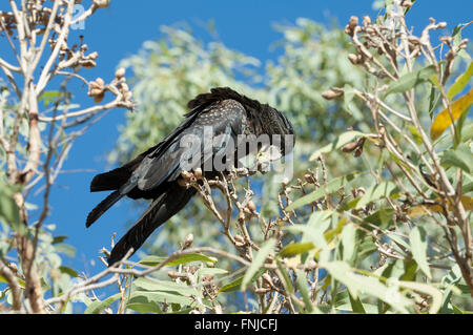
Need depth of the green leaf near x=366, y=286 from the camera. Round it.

Roughly 1.7 metres.

